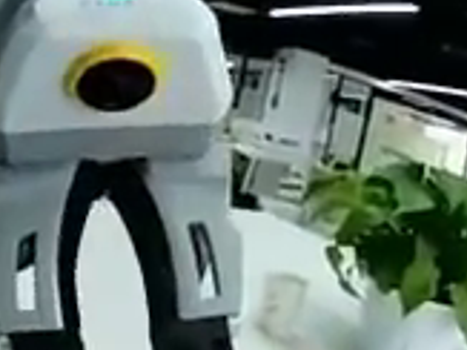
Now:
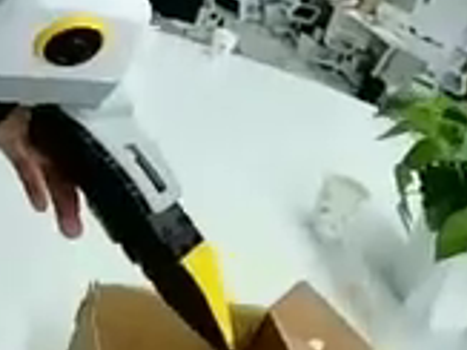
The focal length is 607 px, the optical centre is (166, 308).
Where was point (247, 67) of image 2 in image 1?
hidden
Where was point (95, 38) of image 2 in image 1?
moved
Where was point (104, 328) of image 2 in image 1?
out of view
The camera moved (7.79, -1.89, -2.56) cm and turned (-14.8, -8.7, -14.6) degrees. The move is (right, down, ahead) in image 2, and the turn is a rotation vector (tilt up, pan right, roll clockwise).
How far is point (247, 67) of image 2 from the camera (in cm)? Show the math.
Same point in image 1: hidden, so can't triangulate
Estimated depth ~ 160.0 cm
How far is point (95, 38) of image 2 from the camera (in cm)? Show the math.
Same point in image 1: it moved, so can't triangulate
Estimated depth ~ 20.5 cm
